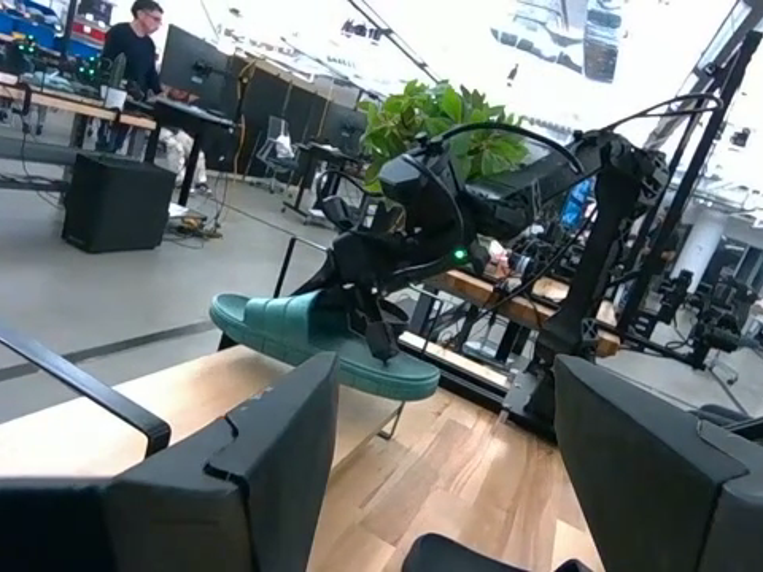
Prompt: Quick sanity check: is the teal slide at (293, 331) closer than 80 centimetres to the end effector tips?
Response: yes

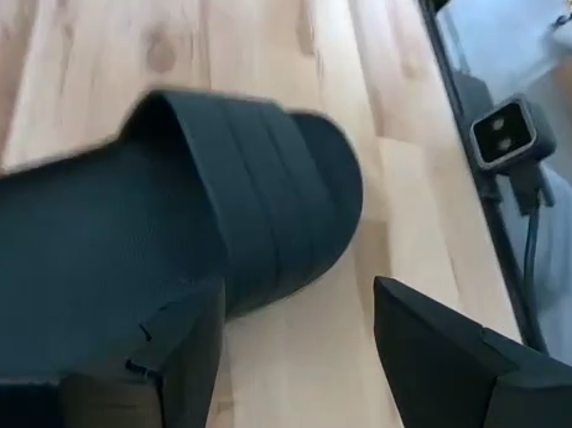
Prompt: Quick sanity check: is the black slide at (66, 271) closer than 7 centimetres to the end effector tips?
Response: no

